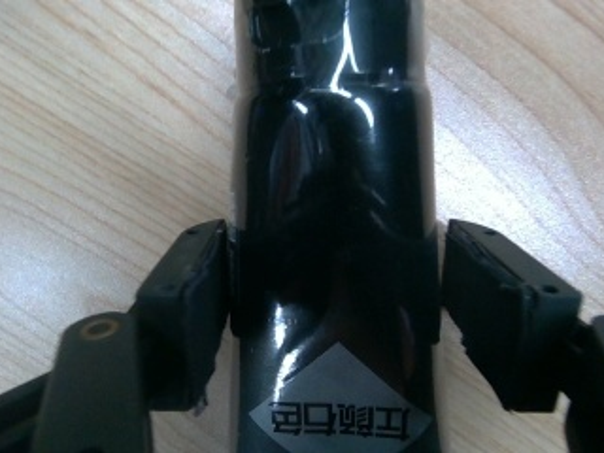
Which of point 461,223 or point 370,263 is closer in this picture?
point 370,263

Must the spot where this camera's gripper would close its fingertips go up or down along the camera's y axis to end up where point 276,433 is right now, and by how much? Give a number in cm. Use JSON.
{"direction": "down", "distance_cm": 3.0}

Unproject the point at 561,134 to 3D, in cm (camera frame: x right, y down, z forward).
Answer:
(6.8, -2.4, 10.7)

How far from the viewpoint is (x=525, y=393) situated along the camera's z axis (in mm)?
71

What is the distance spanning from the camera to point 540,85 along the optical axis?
10.6 cm

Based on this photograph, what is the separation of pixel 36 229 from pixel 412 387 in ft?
0.33

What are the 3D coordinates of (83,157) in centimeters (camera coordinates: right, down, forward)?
(-5.7, -1.8, 10.7)

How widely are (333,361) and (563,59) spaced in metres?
0.10

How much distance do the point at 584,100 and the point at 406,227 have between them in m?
0.07

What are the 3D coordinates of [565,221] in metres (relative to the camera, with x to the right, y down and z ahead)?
(0.070, -0.001, 0.108)

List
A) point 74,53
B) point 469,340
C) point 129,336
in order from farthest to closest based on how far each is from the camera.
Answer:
point 74,53 → point 469,340 → point 129,336

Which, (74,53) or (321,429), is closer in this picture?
(321,429)

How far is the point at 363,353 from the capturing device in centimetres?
7.3

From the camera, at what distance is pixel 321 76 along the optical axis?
69mm

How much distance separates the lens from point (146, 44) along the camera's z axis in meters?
0.11

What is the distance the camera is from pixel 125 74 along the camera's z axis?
0.349 ft

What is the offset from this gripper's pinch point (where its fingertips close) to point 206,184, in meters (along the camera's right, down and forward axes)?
(-0.034, -0.020, -0.005)

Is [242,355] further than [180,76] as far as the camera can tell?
No

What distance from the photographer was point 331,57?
0.224 feet

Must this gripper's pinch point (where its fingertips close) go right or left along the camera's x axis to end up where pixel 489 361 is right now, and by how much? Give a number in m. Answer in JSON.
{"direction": "right", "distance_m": 0.027}

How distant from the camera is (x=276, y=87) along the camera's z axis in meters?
0.07

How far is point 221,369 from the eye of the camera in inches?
3.83

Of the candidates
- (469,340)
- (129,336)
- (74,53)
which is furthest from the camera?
(74,53)

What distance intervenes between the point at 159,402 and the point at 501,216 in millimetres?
92

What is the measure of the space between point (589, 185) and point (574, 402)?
6.6cm

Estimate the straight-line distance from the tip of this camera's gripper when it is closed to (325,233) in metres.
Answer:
0.04

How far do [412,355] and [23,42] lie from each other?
121 mm
